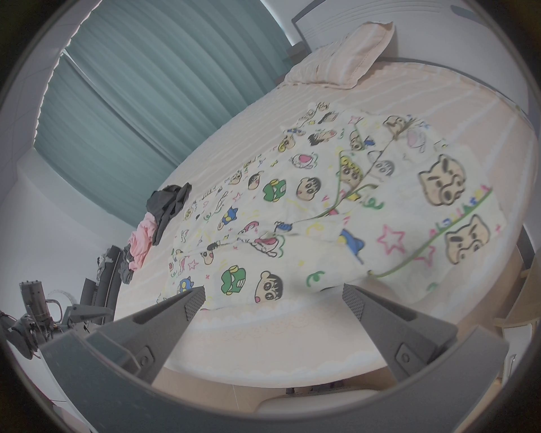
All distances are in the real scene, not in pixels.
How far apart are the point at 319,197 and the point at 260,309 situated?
165mm

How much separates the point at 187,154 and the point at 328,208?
1727 mm

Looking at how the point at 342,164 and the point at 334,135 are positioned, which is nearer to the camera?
the point at 342,164

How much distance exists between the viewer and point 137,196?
155.4 cm

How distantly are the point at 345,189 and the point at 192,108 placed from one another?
162.4cm

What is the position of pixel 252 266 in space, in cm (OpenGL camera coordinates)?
(-2.5, -7.0, -19.7)

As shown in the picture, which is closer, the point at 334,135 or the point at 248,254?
the point at 248,254

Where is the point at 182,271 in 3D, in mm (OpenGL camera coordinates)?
(-190, -117, -276)

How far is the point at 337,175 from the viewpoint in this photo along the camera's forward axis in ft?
0.632

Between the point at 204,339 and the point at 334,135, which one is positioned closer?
the point at 204,339

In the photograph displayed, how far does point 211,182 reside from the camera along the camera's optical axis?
45.6cm

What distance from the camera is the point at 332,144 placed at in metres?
0.234

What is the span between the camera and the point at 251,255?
0.208 metres

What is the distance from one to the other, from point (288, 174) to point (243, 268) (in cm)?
17.6

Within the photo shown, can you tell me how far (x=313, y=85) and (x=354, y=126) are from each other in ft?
1.657

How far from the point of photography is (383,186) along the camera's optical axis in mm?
139

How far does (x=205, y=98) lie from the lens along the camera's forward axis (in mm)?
1086

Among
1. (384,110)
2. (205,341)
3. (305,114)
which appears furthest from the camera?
(305,114)

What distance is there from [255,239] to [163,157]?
5.837 feet

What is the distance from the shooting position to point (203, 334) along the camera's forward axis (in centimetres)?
17.8

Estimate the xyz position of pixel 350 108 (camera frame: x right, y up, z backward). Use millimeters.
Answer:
(160, 213, -226)

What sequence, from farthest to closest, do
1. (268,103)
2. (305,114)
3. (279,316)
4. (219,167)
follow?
1. (268,103)
2. (219,167)
3. (305,114)
4. (279,316)

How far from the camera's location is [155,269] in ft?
1.279
